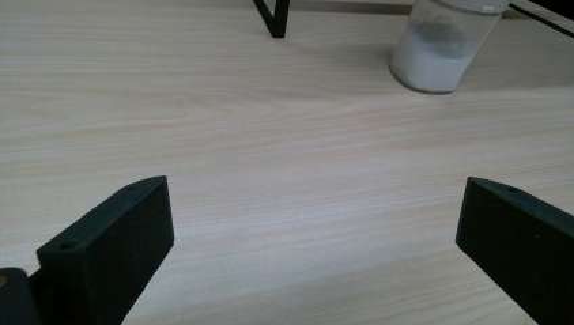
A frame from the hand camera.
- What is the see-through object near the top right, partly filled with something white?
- It is a clear jar or similar container.
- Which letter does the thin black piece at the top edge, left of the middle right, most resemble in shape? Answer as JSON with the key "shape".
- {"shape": "V"}
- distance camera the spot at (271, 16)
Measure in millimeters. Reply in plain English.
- Roughly 323 mm from the viewpoint.
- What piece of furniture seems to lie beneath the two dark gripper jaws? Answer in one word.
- Table
